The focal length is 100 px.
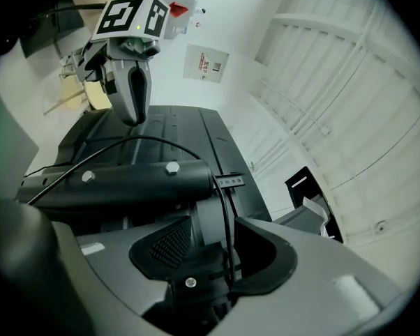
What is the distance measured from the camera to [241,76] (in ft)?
4.414

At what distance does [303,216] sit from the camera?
0.148 m

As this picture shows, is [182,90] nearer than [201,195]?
No

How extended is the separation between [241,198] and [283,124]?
57.78 inches

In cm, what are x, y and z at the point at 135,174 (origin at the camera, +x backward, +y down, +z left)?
(-9.2, 0.7, 7.5)

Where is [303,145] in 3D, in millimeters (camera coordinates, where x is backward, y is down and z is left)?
(-1044, -283, -1184)

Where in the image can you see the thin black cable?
(226, 219)

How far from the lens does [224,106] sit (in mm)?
1826

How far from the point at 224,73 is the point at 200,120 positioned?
150.3 cm

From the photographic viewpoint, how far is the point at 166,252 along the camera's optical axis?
59 mm

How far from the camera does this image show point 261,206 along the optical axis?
10.92 inches

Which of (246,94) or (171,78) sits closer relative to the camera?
(171,78)

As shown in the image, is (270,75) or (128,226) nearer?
(128,226)

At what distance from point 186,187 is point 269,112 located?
1.719m

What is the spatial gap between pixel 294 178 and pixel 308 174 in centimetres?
5.5

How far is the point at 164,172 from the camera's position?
3.90 inches

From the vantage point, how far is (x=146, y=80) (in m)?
0.139

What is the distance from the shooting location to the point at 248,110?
1885 mm
